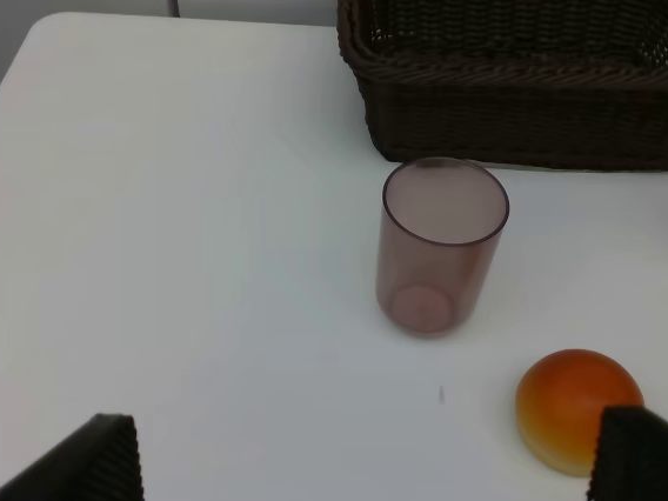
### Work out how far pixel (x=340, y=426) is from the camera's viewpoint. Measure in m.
0.416

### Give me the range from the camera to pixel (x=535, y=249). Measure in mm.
510

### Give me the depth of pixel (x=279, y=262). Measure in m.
0.493

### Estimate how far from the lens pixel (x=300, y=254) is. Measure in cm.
49.8

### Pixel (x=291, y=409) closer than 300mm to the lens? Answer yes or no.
No

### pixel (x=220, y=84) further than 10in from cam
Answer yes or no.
Yes

